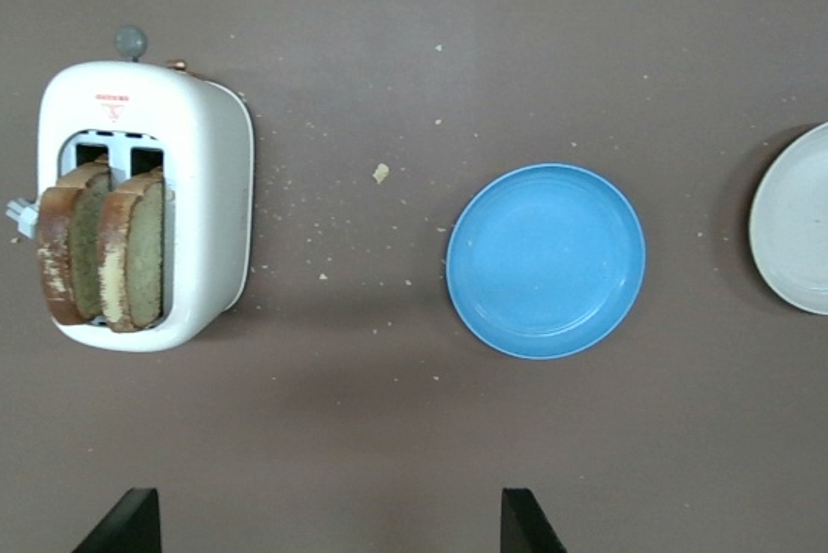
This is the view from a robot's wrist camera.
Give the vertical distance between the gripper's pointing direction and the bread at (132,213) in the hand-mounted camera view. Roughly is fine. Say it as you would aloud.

Up by eighty-seven millimetres.

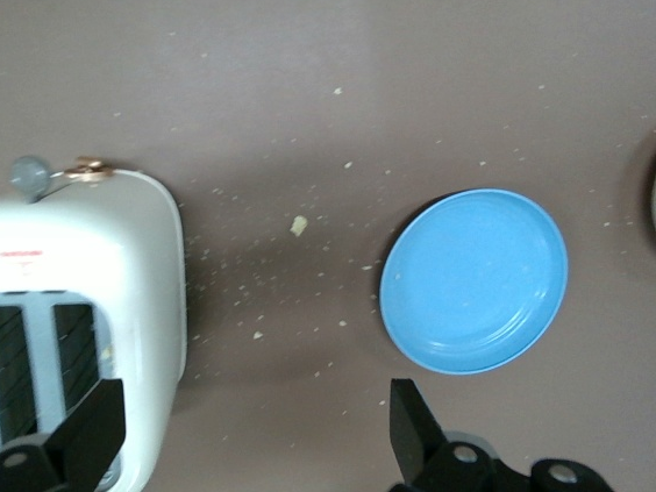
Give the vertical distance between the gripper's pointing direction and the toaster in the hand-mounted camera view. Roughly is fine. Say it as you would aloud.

Up by fifteen millimetres.

